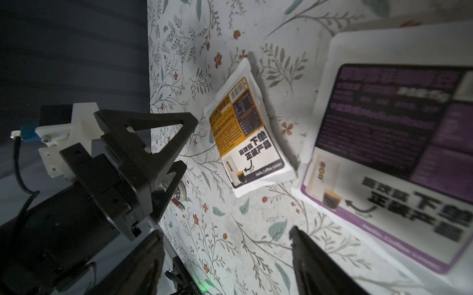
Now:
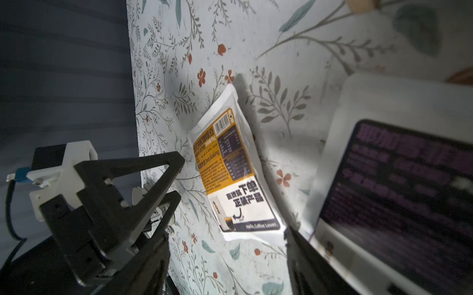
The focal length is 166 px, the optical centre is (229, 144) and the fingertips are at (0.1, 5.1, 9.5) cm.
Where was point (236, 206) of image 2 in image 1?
[247, 159]
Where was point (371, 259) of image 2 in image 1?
[351, 164]
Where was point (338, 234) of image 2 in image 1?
[328, 153]
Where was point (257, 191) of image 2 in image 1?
[266, 139]
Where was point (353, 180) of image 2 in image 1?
[337, 109]
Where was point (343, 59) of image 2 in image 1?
[330, 28]
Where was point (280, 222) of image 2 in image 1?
[284, 160]
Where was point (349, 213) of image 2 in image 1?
[335, 134]
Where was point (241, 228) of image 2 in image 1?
[251, 178]
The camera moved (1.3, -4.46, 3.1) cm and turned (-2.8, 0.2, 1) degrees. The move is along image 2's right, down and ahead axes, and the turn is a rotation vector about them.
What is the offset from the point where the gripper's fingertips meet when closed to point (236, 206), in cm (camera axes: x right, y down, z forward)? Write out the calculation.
Match in image 1: (247, 159)
Lens distortion: small
Without the rotation = (247, 159) rotated by (2.8, -0.2, -1) degrees = (247, 151)
Shift in y = 151 − 206 = -55 px
Pixels from centre = 151 − 144 = 7 px
Depth = (focal length × move down − pixels from centre × move ahead) / shift = (166 × (-4.46) − 7 × 3.1) / (-55) = (-740.36 − 21.7) / (-55) = -762.06 / (-55) = 13.9 cm
Right of the camera ≈ 0.6 cm
Down from the camera ≈ 4.8 cm
Offset = (right, down, depth) − fingertips = (0.6, 4.8, 13.9) − (0.1, 5.1, 9.5) = (0.5, -0.3, 4.4) cm
Between the fingers? no
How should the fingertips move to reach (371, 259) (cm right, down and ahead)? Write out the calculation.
Match in image 1: (351, 164)
Lens distortion: small
Without the rotation = (351, 164) rotated by (2.8, -0.2, -1) degrees = (350, 154)
Shift in y = 154 − 259 = -105 px
Pixels from centre = 154 − 144 = 10 px
Depth = (focal length × move down − pixels from centre × move ahead) / shift = (166 × (-4.46) − 10 × 3.1) / (-105) = (-740.36 − 31) / (-105) = -771.36 / (-105) = 7.3 cm
Right of the camera ≈ 6.3 cm
Down from the camera ≈ 4.8 cm
Offset = (right, down, depth) − fingertips = (6.3, 4.8, 7.3) − (0.1, 5.1, 9.5) = (6.2, -0.3, -2.2) cm
Between the fingers? no
